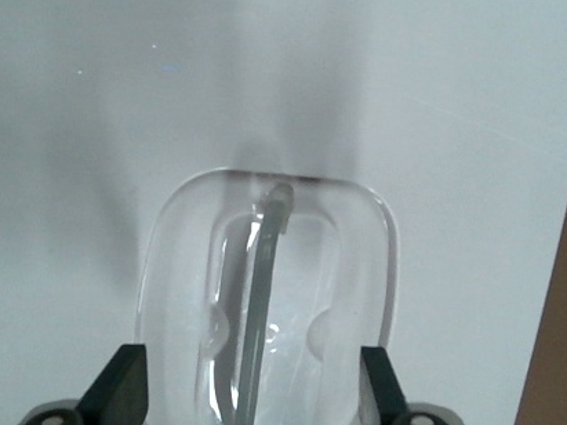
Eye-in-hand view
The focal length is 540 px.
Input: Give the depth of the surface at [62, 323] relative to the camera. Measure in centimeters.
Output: 19.9
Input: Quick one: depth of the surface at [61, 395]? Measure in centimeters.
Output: 20.7
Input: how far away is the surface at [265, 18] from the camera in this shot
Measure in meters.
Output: 0.174
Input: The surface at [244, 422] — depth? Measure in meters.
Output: 0.192
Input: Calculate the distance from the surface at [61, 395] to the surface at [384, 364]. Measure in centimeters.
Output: 13.1
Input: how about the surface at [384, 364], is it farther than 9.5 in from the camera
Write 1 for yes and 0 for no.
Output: 0
